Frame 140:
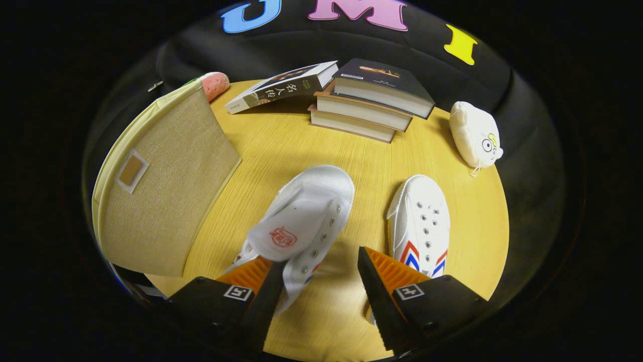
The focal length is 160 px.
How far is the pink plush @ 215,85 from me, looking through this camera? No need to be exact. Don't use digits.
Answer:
three hundred forty-nine millimetres
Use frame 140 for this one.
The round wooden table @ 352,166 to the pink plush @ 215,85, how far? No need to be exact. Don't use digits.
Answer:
five hundred fifty-five millimetres
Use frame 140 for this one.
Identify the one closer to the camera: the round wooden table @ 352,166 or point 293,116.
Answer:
the round wooden table @ 352,166
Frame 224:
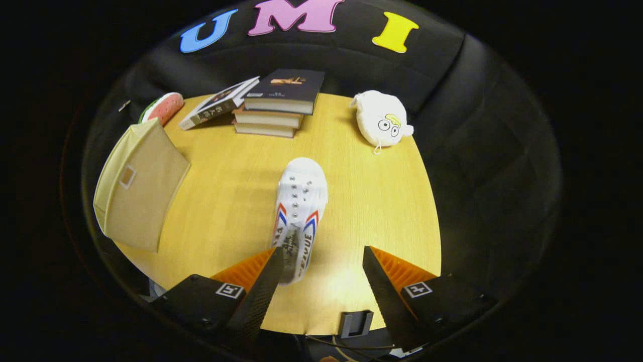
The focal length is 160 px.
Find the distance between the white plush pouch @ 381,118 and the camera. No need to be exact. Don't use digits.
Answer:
three hundred forty-seven millimetres
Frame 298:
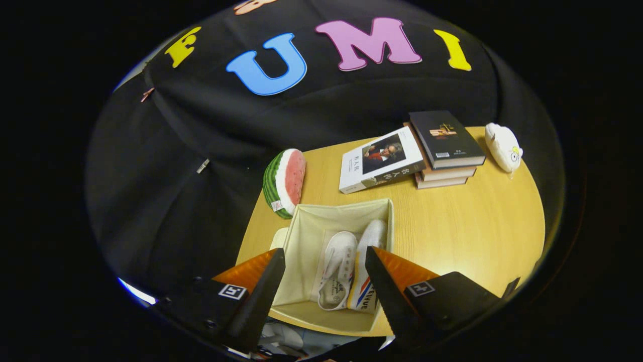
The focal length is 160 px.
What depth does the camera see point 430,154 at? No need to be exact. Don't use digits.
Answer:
three hundred fifty millimetres
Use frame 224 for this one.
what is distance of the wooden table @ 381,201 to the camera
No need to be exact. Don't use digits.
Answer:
three hundred twenty-five millimetres
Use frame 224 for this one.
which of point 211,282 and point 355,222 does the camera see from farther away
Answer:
point 355,222
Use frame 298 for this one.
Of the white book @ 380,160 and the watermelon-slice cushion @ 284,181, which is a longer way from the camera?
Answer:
the watermelon-slice cushion
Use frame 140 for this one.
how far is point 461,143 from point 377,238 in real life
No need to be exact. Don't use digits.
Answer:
two hundred ninety-seven millimetres
